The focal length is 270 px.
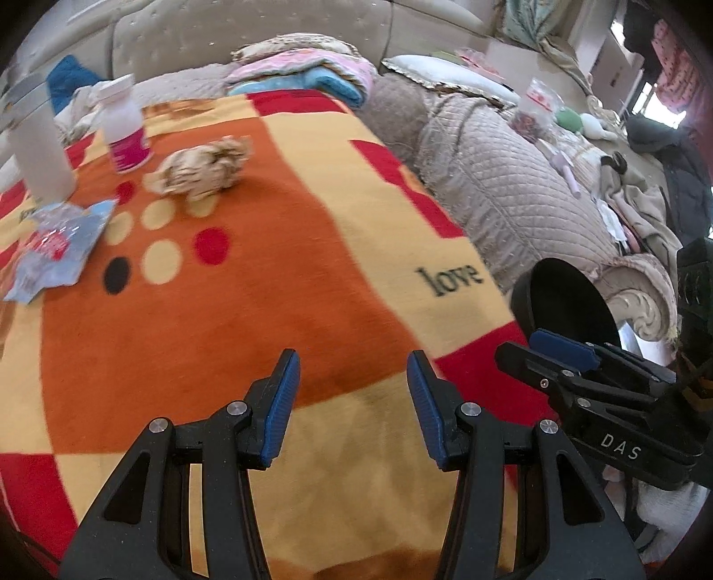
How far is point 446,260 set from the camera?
0.201 m

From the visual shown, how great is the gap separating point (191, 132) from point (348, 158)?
7.94 inches

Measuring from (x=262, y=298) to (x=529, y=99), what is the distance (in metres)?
1.225

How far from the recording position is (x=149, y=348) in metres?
0.125

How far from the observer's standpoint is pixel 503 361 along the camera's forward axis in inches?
5.46

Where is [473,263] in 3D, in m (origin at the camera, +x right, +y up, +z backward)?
(0.099, 0.023, -0.210)

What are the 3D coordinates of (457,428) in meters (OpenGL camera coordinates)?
(0.032, -0.042, -0.073)

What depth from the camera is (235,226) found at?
17.9cm

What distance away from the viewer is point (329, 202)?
0.671 ft

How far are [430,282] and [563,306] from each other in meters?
0.285

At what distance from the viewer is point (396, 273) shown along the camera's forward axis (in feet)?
0.601

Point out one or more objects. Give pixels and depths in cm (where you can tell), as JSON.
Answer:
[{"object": "blanket", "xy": [276, 312], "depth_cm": 15.1}, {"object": "blue wrapper", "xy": [58, 243]}, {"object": "beige quilted sofa", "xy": [513, 196], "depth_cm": 68.5}, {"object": "crumpled paper ball", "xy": [201, 167], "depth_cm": 16.4}, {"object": "pink label", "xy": [131, 152]}]

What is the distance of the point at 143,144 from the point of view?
0.647 ft

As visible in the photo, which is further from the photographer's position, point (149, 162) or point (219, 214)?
point (149, 162)

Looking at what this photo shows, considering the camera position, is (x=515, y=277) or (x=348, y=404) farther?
(x=515, y=277)

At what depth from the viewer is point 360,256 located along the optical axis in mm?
183

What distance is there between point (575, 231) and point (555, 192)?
0.134 m

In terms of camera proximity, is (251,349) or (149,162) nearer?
(251,349)
